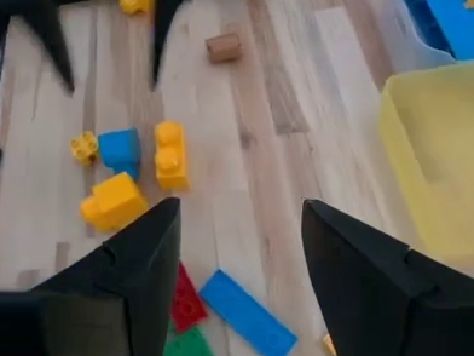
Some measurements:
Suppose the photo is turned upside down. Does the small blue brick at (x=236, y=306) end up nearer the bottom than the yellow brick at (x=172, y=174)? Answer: No
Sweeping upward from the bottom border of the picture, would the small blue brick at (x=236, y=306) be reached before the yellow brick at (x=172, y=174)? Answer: Yes
